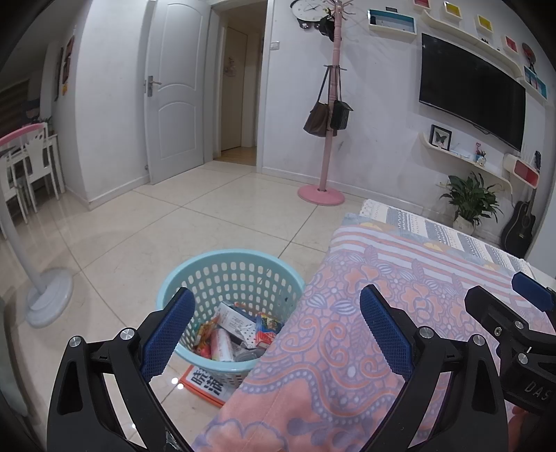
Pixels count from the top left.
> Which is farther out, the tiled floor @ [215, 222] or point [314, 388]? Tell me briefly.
The tiled floor @ [215, 222] sits farther back.
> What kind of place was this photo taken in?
A room inside a home
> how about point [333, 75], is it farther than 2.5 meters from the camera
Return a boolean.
False
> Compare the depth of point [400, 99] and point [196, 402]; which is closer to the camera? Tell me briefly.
Closer: point [196, 402]
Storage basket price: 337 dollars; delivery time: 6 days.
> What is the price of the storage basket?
337 dollars
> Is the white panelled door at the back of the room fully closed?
No, the door is standing open.
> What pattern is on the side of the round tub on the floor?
Rows of small holes
